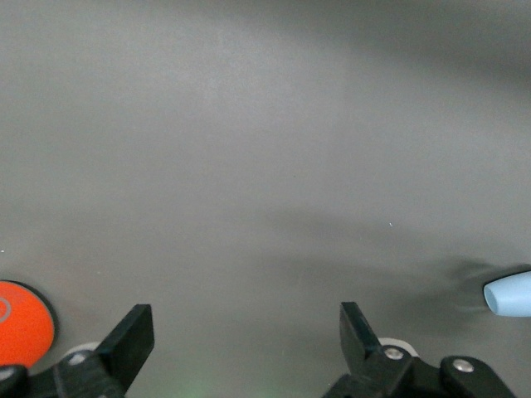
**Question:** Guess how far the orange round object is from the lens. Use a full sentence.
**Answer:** Looking through the camera, the orange round object is about 22.2 in away.

